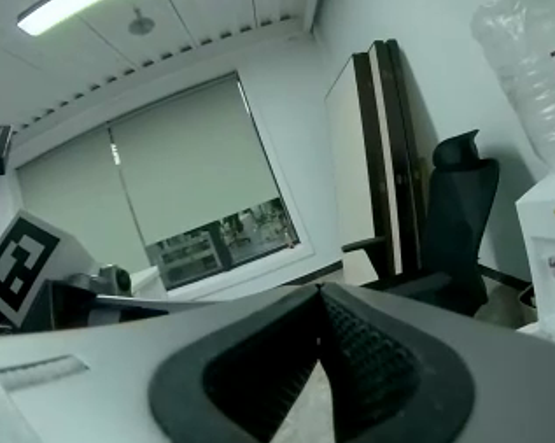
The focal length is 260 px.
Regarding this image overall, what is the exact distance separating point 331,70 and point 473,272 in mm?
2202

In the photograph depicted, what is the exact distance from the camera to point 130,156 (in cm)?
258.4

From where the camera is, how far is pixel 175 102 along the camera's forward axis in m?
2.513

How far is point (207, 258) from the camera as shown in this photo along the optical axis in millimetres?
2786

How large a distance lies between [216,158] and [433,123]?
201.7 cm

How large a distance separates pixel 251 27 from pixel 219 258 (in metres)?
2.347

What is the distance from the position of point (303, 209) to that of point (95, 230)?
219.8 centimetres

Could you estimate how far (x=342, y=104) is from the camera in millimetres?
1658

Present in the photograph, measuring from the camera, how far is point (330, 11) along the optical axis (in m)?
1.785

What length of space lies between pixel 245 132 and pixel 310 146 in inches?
26.64

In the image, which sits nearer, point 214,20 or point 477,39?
point 477,39

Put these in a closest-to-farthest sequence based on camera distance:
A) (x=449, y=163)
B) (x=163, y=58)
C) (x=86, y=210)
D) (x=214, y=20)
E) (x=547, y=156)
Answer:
(x=547, y=156)
(x=449, y=163)
(x=214, y=20)
(x=163, y=58)
(x=86, y=210)

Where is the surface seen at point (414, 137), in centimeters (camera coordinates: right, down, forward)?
(77.1, -45.8, 131.1)

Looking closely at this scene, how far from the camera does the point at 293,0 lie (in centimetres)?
190.6

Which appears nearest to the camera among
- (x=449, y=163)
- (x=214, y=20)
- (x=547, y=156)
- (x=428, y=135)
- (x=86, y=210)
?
(x=547, y=156)

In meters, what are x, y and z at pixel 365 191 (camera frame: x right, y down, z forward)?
(0.513, -0.165, 1.497)

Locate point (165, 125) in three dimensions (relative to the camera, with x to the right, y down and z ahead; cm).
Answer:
(-117.1, -92.7, 254.3)

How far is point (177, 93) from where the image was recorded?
249.6cm

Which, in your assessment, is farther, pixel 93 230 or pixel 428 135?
pixel 93 230

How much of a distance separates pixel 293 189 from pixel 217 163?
79.8 centimetres

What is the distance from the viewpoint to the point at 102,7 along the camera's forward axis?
1349mm

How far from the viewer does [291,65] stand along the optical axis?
2317 millimetres

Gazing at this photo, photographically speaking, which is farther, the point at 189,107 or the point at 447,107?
the point at 189,107
